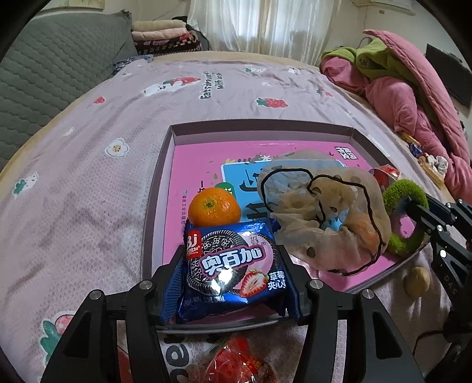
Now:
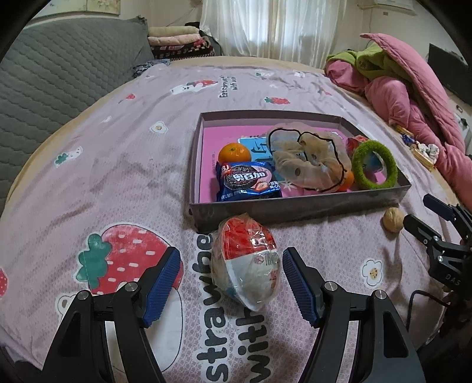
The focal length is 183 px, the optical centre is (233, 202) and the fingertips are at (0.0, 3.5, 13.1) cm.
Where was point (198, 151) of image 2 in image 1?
[161, 193]
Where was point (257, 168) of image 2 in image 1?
[247, 239]
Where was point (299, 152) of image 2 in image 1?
[311, 209]
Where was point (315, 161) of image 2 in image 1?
[335, 219]
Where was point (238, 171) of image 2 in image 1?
[212, 250]
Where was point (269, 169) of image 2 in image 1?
[269, 238]
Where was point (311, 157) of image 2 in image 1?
[329, 211]
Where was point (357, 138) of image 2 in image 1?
[386, 171]
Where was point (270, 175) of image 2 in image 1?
[270, 255]
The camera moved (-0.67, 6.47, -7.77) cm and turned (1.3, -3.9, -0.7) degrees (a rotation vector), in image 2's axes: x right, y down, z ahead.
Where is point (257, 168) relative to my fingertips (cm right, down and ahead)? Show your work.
Match in image 1: (247, 239)
Lens distortion: small
Without the rotation = (247, 239) rotated by (-1.3, 3.9, 0.7) degrees = (259, 244)
Shift in y = 244 - 168 = 76 px
Pixels from centre = 244 - 202 = 42 px
Depth = (focal length * move down - pixels from centre * move ahead) / shift = (183 * 6.47 - 42 * (-7.77)) / 76 = (1184.01 - (-326.34)) / 76 = 1510.35 / 76 = 19.9 cm
Right of the camera = (x - centre x) * depth / focal length = (257 - 233) * 19.9 / 183 = 2.6 cm
Down from the camera = (y - centre y) * depth / focal length = (168 - 202) * 19.9 / 183 = -3.7 cm
Offset = (right, down, depth) - fingertips = (2.6, -3.7, 19.9) - (0.0, 3.5, 13.1) = (2.6, -7.2, 6.8) cm
Between the fingers? no
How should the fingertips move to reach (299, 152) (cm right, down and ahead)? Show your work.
Match in image 1: (311, 209)
Lens distortion: small
Without the rotation = (311, 209) rotated by (-1.3, 3.9, 0.7) degrees = (326, 215)
Shift in y = 215 - 152 = 63 px
Pixels from centre = 215 - 202 = 13 px
Depth = (focal length * move down - pixels from centre * move ahead) / shift = (183 * 6.47 - 13 * (-7.77)) / 63 = (1184.01 - (-101.01)) / 63 = 1285.02 / 63 = 20.4 cm
Right of the camera ~ 7.9 cm
Down from the camera ~ -5.9 cm
Offset = (right, down, depth) - fingertips = (7.9, -5.9, 20.4) - (0.0, 3.5, 13.1) = (7.9, -9.4, 7.3) cm
Between the fingers? no
